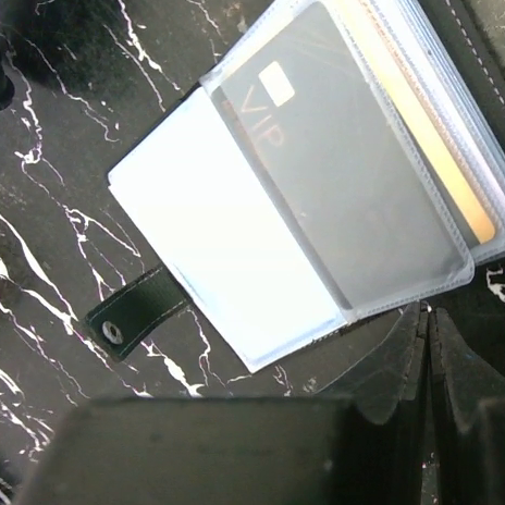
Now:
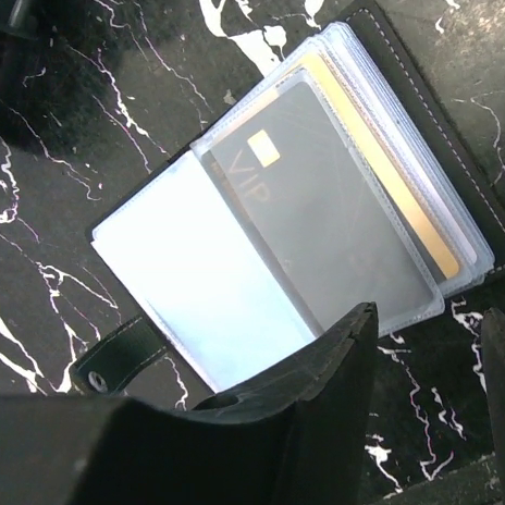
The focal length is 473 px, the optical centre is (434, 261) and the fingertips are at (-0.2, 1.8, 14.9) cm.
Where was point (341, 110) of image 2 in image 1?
[361, 36]
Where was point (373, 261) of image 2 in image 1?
[397, 219]
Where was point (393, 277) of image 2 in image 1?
[419, 238]
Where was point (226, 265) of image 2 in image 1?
[241, 215]
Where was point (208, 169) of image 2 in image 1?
[219, 107]
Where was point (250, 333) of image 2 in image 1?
[267, 291]
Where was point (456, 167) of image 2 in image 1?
[498, 109]
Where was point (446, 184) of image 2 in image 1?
[485, 130]
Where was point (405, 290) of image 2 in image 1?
[432, 253]
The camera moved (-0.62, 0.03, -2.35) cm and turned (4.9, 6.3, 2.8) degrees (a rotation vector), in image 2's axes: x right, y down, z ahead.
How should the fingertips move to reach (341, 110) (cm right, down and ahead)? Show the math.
In image 1: (361, 36)
Lens distortion: small
Without the rotation = (361, 36) rotated by (-4.9, -6.3, -2.8) degrees = (300, 84)
Disparity in x = 300 - 341 = -41 px
Pixels from centre = 300 - 434 = -134 px
Depth = (focal length · move right - pixels from centre · move ahead) / disparity = (473 · (-0.62) - (-134) · (-2.35)) / (-41) = (-293.26 - 314.9) / (-41) = -608.16 / (-41) = 14.8 cm
Right of the camera = (x - centre x) · depth / focal length = (341 - 434) · 14.8 / 473 = -2.9 cm
Down from the camera = (y - centre y) · depth / focal length = (110 - 261) · 14.8 / 473 = -4.7 cm
From the fingertips = (right, down, depth) - fingertips = (-2.9, -4.7, 14.8) - (-0.2, 1.8, 14.9) = (-2.7, -6.5, -0.1) cm
Between the fingers? no
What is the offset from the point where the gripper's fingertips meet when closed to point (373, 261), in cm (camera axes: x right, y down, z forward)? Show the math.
In image 1: (397, 219)
Lens distortion: small
Without the rotation = (397, 219) rotated by (-4.9, -6.3, -2.8) degrees = (343, 262)
Disparity in x = 343 - 373 = -30 px
Pixels from centre = 343 - 434 = -91 px
Depth = (focal length · move right - pixels from centre · move ahead) / disparity = (473 · (-0.62) - (-91) · (-2.35)) / (-30) = (-293.26 - 213.85) / (-30) = -507.11 / (-30) = 16.9 cm
Right of the camera = (x - centre x) · depth / focal length = (373 - 434) · 16.9 / 473 = -2.2 cm
Down from the camera = (y - centre y) · depth / focal length = (261 - 261) · 16.9 / 473 = 0.0 cm
From the fingertips = (right, down, depth) - fingertips = (-2.2, 0.0, 16.9) - (-0.2, 1.8, 14.9) = (-2.0, -1.8, 2.0) cm
Between the fingers? no
